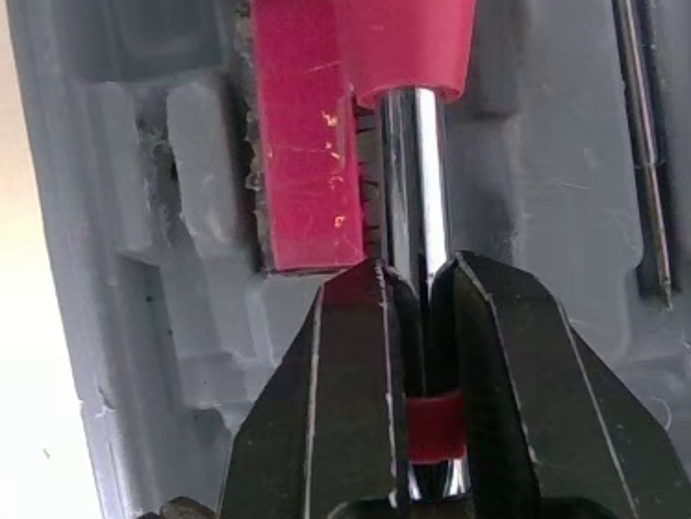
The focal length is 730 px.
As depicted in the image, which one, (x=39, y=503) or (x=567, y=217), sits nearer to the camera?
(x=567, y=217)

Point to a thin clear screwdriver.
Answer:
[623, 32]

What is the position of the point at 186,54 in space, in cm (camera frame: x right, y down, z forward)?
(-2.7, -3.5, 12.2)

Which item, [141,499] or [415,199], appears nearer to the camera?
[415,199]

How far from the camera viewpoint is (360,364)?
7.0 centimetres

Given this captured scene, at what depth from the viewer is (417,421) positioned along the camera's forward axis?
8.8 cm

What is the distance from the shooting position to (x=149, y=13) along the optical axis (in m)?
0.122

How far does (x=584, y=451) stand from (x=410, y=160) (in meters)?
0.048

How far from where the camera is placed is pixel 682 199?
0.115 metres

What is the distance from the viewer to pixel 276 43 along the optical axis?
0.111 m

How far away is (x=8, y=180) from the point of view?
141 mm

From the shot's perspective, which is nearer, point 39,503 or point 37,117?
point 37,117

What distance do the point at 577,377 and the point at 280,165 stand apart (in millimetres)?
62

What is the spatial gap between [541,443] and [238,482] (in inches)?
1.02

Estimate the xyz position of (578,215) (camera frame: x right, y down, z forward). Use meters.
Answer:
(0.037, -0.007, 0.116)

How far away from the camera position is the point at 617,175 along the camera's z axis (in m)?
0.115

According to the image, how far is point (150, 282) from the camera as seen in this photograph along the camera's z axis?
128mm

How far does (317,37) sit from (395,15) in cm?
1.7
